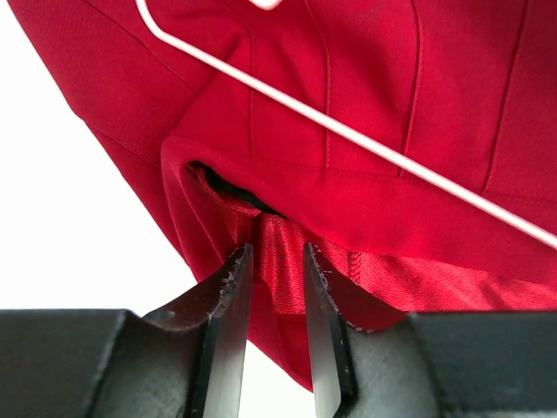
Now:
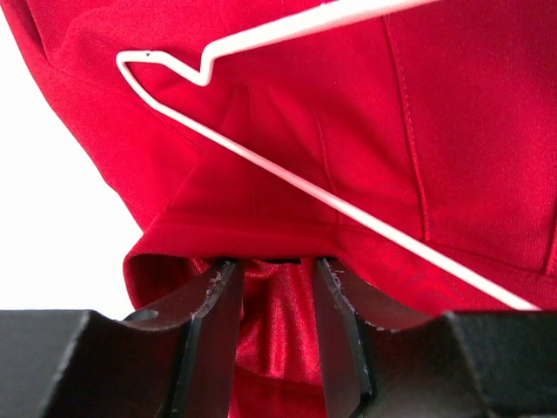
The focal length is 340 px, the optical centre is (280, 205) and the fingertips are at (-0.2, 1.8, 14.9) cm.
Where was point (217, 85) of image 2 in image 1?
[230, 18]
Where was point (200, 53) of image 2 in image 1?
out of view
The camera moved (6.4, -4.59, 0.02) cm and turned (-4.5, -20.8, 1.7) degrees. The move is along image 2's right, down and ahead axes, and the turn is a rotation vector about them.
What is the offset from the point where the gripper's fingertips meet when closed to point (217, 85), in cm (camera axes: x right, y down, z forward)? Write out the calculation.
Same point in image 1: (230, 18)
Lens distortion: small
With the camera's turn undone = (230, 18) rotated by (4.5, 20.8, -1.7) degrees = (349, -21)
Disparity in x = 349 − 217 = 132 px
Pixels from centre = 349 − 280 = 69 px
Depth = (focal length × move right − pixels from centre × move ahead) ÷ disparity = (340 × 6.4 − 69 × 0.02) ÷ 132 = (2176 − 1.38) ÷ 132 = 2174.62 ÷ 132 = 16.5 cm
Right of the camera = (x − centre x) × depth ÷ focal length = (217 − 280) × 16.5 ÷ 340 = -3.1 cm
Down from the camera = (y − centre y) × depth ÷ focal length = (85 − 205) × 16.5 ÷ 340 = -5.8 cm
Offset = (right, down, depth) − fingertips = (-3.1, -5.8, 16.5) − (-0.2, 1.8, 14.9) = (-2.9, -7.6, 1.6) cm
Between the fingers? no
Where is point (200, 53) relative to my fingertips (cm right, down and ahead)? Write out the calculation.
Same point in image 1: out of view, so can't triangulate
Estimated depth ≈ 14.3 cm
Right of the camera = (x − centre x) × depth ÷ focal length = (200 − 280) × 14.3 ÷ 340 = -3.4 cm
Down from the camera = (y − centre y) × depth ÷ focal length = (53 − 205) × 14.3 ÷ 340 = -6.4 cm
Offset = (right, down, depth) − fingertips = (-3.4, -6.4, 14.3) − (-0.2, 1.8, 14.9) = (-3.2, -8.2, -0.6) cm
Between the fingers? no
